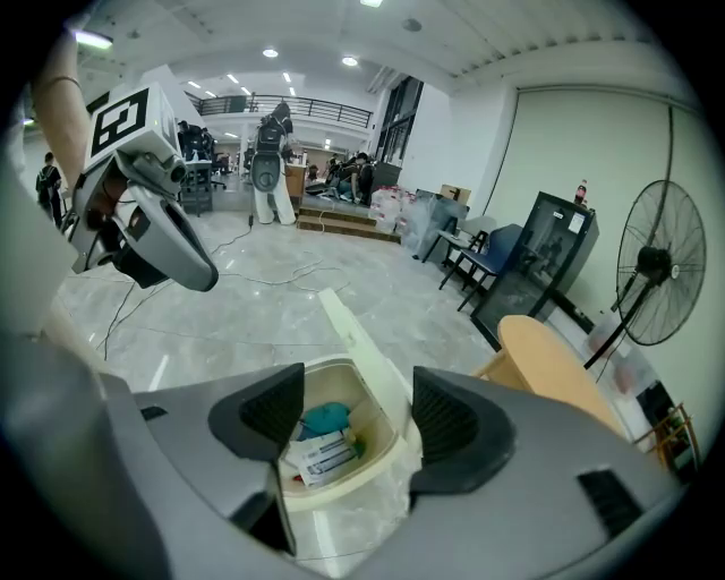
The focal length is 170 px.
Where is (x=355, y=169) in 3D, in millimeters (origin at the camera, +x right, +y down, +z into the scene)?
(-91, -1991, 2599)

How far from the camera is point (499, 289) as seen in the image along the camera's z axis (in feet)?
3.27

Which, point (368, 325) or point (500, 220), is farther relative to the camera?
point (500, 220)

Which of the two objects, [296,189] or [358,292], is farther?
[296,189]

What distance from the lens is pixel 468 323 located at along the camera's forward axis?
1174 mm

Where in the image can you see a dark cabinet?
(542, 265)

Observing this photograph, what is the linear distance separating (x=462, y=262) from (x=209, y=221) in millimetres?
3287

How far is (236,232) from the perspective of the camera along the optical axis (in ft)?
5.16

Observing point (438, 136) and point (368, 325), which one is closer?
point (368, 325)

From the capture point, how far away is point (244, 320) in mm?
768

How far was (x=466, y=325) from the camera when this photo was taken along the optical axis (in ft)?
3.76

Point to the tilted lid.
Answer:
(360, 346)

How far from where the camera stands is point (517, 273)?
87.2 centimetres

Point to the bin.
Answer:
[375,470]

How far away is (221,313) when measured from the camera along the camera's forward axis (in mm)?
755

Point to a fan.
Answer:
[650, 272]

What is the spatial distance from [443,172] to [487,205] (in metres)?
0.90

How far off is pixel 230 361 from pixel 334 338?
19.13 inches

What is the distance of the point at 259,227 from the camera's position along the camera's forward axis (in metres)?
1.82

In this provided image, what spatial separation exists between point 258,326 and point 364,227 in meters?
1.97

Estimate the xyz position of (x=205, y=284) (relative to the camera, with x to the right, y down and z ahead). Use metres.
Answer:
(-0.138, 0.000, 0.122)

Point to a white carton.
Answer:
(323, 453)
